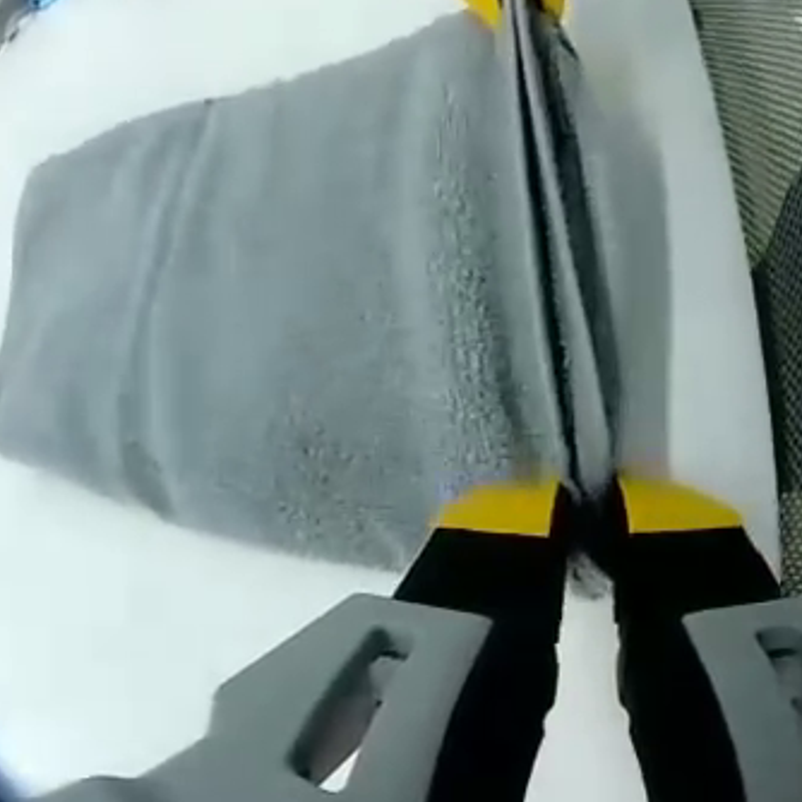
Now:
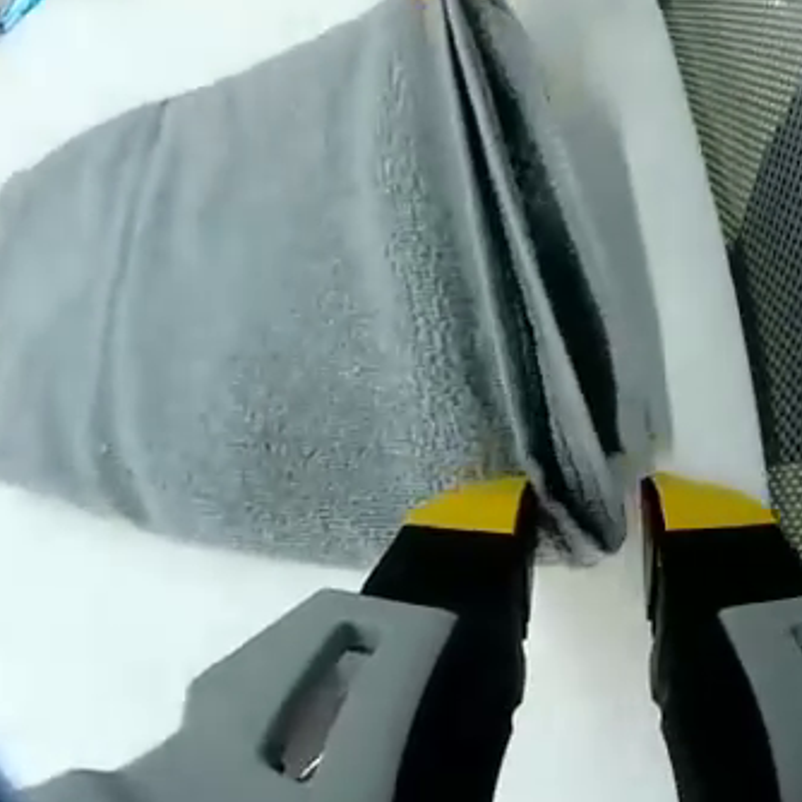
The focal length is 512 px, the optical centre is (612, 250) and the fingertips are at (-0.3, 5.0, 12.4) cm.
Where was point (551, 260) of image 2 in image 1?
[592, 289]
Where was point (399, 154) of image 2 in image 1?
[449, 176]
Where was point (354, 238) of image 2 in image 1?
[398, 255]
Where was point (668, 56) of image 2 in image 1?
[704, 83]
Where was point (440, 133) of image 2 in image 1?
[495, 159]
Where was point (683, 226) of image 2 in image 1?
[712, 251]
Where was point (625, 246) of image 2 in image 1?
[656, 267]
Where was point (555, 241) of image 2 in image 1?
[598, 270]
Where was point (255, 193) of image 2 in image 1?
[301, 200]
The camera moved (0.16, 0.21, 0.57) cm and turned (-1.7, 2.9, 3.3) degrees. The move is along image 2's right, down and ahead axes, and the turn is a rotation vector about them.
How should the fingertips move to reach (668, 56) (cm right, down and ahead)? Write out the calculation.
In image 1: (704, 83)
Lens distortion: small
Corrected for the turn = (704, 83) rotated by (1.7, -2.9, -3.3) degrees = (668, 63)
Shift in y = 63 - 56 = 7 px, too small to triangulate
Estimated depth ≈ 18.7 cm
Right of the camera ≈ 2.2 cm
Down from the camera ≈ -7.5 cm
From the fingertips = (right, down, depth) - fingertips = (2.2, -7.5, 18.7) - (-0.3, 5.0, 12.4) = (2.5, -12.5, 6.3) cm
Would closing now pinch that exact spot? no
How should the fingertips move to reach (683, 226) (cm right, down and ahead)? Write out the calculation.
In image 1: (712, 251)
Lens distortion: small
Corrected for the turn = (712, 251) rotated by (1.7, -2.9, -3.3) degrees = (685, 231)
Shift in y = 231 - 226 = 5 px, too small to triangulate
Estimated depth ≈ 15.6 cm
Right of the camera = (x - centre x) × depth / focal length = (683 - 612) × 15.6 / 512 = 2.2 cm
Down from the camera = (y - centre y) × depth / focal length = (226 - 250) × 15.6 / 512 = -0.7 cm
From the fingertips = (right, down, depth) - fingertips = (2.2, -0.7, 15.6) - (-0.3, 5.0, 12.4) = (2.5, -5.7, 3.2) cm
Would closing now pinch that exact spot? no
